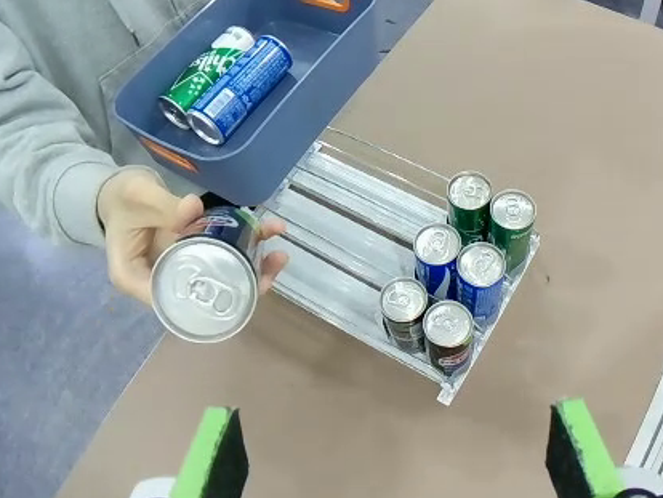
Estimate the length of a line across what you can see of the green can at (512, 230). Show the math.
Physical span ≈ 4.6 cm
Opposite edges: (489, 229), (530, 231)
Span in the image = √((530 − 489)² + (231 − 229)²) = 41 px
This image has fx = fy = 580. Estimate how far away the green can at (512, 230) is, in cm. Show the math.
Distance = focal length × physical span / span in the image = 580 × 4.6 / 41 = 65.1 cm
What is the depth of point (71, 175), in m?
0.42
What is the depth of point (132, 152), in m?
0.67
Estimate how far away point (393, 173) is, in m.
0.83
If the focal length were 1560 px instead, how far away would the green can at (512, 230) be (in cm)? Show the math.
Distance = focal length × physical span / span in the image = 1560 × 4.6 / 41 = 175.0 cm
